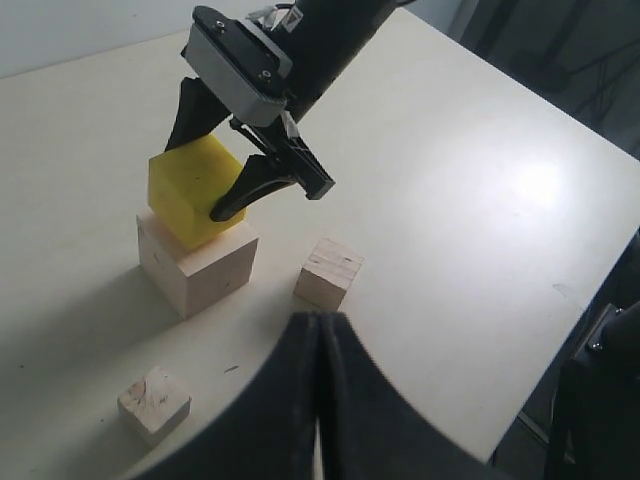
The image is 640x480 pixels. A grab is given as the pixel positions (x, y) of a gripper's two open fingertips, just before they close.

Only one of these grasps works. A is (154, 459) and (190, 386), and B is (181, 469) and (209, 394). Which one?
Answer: A

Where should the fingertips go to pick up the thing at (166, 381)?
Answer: [[140, 367], [175, 460]]

